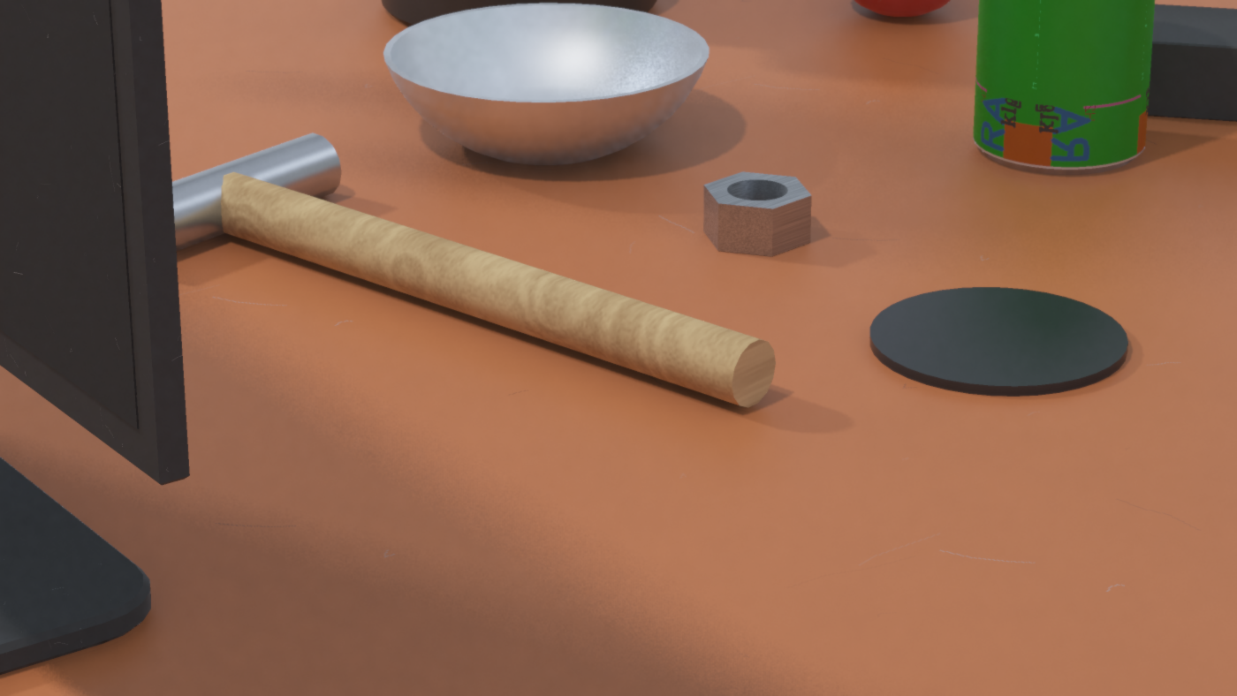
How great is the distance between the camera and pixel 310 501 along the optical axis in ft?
3.487

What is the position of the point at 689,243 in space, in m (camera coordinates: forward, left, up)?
(1.281, -0.029, 0.042)

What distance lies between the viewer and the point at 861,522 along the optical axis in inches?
41.23

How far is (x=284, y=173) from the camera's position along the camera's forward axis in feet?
4.262

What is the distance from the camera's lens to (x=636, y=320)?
3.762 feet

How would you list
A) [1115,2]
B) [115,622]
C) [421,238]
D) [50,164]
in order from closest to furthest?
[50,164], [115,622], [421,238], [1115,2]

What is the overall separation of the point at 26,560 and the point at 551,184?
0.402 metres

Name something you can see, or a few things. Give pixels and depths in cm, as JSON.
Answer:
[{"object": "bowl", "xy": [546, 70], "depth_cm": 143.8}, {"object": "hammer", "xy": [459, 273], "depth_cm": 119.7}]

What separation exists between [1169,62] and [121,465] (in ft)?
1.806

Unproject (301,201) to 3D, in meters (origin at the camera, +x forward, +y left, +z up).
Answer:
(1.254, 0.124, 0.057)

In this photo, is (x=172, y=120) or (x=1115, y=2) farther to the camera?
(x=172, y=120)

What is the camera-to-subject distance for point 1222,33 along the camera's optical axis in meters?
1.423

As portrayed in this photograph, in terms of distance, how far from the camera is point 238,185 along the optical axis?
1273 millimetres

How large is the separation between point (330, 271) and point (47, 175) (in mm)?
490

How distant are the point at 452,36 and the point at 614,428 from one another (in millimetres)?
361

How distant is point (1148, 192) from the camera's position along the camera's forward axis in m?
1.335

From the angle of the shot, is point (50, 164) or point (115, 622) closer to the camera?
point (50, 164)

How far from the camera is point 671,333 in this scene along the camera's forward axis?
1137 mm
